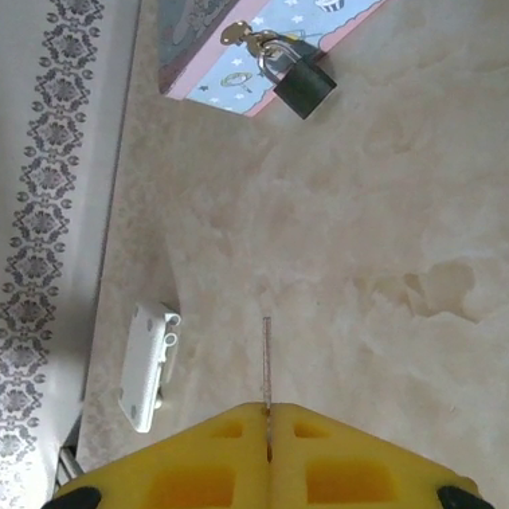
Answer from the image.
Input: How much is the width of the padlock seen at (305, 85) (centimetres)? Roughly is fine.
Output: 3 cm
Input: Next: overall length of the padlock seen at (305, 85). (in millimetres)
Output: 51 mm
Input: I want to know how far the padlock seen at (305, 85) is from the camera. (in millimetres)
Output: 325 mm
